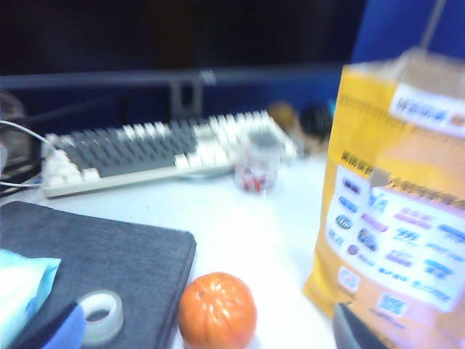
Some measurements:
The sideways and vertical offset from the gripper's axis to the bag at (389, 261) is 12.9 centimetres right and 10.9 centimetres down.
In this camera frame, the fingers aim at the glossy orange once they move down.
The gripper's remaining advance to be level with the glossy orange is 13.1 centimetres.
